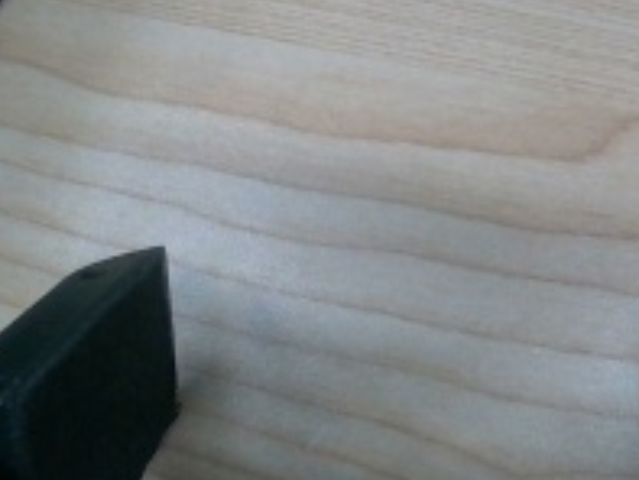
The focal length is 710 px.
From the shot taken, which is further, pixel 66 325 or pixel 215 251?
pixel 215 251

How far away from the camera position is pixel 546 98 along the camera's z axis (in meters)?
0.12

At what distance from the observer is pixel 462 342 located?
102 mm

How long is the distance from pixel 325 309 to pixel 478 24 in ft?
0.21

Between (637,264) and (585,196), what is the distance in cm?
1.4

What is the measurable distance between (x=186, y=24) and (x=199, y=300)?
0.06 m

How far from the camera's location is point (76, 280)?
0.08 m

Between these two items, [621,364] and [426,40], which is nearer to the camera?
[621,364]

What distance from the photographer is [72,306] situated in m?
0.07

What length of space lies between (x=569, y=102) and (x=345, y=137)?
4.0 cm

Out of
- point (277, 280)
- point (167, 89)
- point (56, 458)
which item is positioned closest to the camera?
point (56, 458)

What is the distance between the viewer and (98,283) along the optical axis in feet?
0.26

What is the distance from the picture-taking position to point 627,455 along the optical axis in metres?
0.09

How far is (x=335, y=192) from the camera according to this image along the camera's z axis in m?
0.12

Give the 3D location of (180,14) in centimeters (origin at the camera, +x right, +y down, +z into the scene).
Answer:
(-2.7, -4.4, 14.1)

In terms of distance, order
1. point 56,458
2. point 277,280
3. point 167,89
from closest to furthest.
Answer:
point 56,458, point 277,280, point 167,89

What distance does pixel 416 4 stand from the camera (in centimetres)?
13.6

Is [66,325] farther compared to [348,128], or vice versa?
[348,128]

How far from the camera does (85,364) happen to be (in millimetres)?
71

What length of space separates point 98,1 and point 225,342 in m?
0.08

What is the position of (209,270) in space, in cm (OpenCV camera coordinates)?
(-1.7, 0.5, 11.3)

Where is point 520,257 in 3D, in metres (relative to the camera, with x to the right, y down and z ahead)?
(0.032, 0.003, 0.108)
